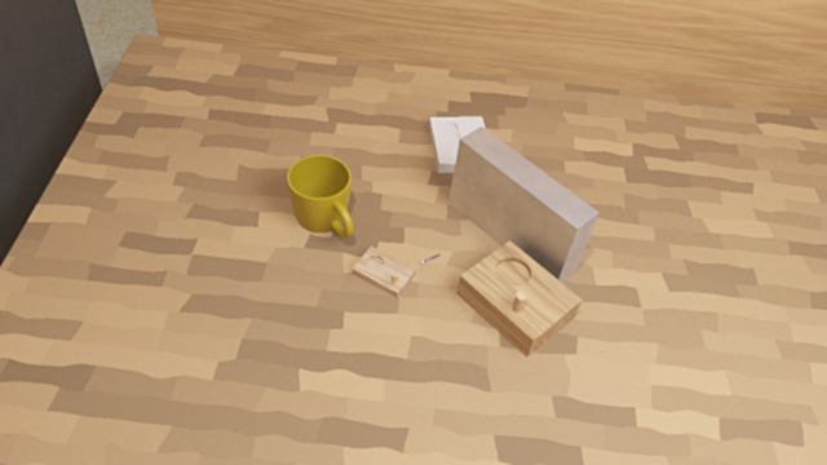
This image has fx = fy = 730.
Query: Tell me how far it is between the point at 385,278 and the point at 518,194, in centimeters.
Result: 18
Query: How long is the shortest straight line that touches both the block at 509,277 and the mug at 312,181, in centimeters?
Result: 13
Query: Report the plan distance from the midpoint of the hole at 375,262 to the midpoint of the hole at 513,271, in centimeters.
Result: 16
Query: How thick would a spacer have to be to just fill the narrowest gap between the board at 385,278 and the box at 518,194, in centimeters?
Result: 11
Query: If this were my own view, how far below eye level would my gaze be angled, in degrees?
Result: 49
